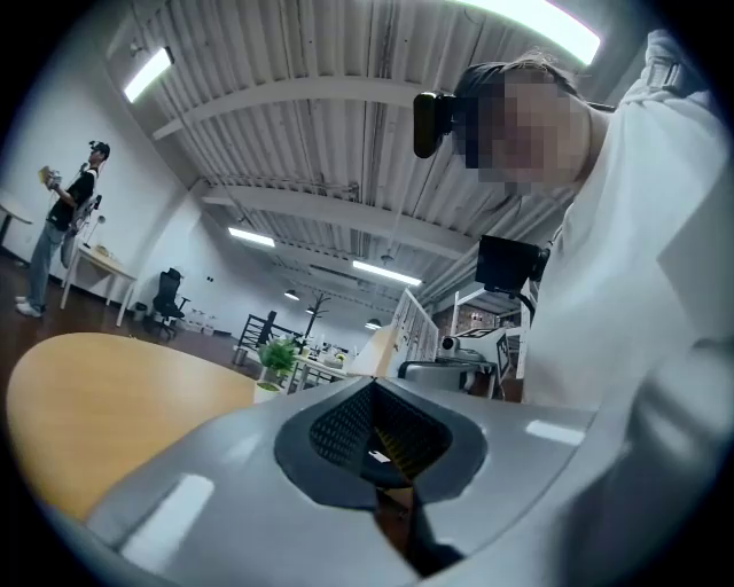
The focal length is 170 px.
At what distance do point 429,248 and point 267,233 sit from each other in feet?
13.096

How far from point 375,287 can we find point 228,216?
4.366 m

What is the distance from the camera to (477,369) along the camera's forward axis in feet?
0.566

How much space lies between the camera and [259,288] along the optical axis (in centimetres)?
517.5

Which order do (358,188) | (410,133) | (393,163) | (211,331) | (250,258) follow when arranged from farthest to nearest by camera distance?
(250,258), (211,331), (358,188), (393,163), (410,133)

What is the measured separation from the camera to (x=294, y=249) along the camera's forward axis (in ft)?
14.167

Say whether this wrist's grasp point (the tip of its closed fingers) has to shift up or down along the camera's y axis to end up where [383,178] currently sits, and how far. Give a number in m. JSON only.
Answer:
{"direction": "up", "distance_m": 1.522}

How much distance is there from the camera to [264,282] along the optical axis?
17.366 feet

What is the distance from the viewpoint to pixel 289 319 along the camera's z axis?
192.77 inches

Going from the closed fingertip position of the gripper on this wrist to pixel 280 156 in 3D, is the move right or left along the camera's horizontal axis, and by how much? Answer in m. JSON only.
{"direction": "left", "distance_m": 1.271}

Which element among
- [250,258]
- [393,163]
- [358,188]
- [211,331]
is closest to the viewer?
[393,163]

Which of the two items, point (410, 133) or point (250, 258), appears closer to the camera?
point (410, 133)

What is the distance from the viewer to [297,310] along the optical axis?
4.971 meters

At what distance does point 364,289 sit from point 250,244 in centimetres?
352.2

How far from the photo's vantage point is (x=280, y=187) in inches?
97.94

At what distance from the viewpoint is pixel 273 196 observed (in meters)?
2.445

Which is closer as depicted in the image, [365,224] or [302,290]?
[365,224]

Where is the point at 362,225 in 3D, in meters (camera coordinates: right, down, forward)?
(-0.113, -0.960, 2.407)

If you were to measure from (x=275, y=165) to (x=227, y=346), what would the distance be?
4160 mm

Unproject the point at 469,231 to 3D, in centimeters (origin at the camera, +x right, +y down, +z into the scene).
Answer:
(153.1, -94.0, 239.3)

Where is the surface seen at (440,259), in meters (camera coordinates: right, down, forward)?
(1.383, -0.629, 3.246)

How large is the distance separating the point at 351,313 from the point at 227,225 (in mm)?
4145

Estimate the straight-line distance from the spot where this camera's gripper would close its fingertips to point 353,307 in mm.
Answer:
4978

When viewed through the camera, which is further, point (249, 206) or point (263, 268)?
point (263, 268)

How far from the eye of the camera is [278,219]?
337.5 cm

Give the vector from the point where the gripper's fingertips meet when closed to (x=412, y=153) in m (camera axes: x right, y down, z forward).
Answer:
(0.452, -1.595, 1.484)

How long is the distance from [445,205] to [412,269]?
1.938 m
